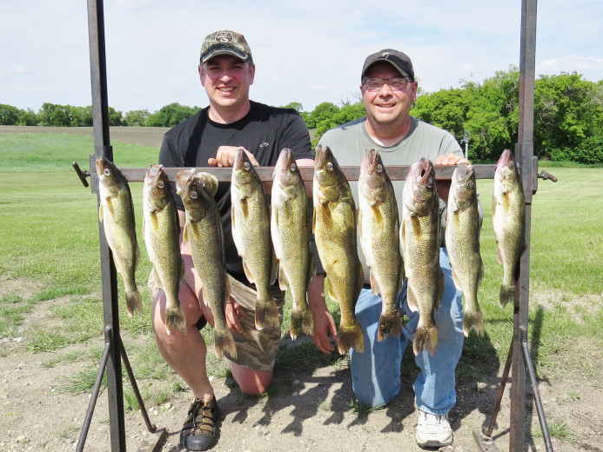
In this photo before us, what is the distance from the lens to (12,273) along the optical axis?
8.23 m

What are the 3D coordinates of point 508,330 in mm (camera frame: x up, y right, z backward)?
(-1068, 2109, -5297)

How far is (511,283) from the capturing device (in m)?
3.17

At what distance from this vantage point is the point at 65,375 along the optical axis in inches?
187

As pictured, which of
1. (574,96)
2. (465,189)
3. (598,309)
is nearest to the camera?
(465,189)

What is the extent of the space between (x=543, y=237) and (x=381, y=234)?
951cm

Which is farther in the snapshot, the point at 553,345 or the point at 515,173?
the point at 553,345

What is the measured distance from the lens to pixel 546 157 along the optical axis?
65393mm

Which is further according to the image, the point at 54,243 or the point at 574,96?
the point at 574,96

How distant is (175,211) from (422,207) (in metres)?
1.36

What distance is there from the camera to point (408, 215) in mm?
2800

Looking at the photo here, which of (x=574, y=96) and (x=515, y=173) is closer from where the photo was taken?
(x=515, y=173)

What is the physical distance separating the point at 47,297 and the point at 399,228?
221 inches

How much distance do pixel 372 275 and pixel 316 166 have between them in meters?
0.69

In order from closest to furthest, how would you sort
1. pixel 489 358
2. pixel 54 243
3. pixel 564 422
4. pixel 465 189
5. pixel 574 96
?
pixel 465 189 < pixel 564 422 < pixel 489 358 < pixel 54 243 < pixel 574 96

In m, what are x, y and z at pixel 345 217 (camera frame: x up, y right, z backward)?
(0.04, 0.23, -2.81)

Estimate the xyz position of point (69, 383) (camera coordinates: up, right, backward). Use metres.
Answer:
(-1.38, -2.03, -4.58)

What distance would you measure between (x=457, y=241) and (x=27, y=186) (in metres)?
36.2

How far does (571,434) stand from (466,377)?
1.01 m

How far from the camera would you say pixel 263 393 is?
441 centimetres

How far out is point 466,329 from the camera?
3.09 meters

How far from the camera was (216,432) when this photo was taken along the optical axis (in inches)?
152

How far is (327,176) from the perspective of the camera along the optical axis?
8.92 feet
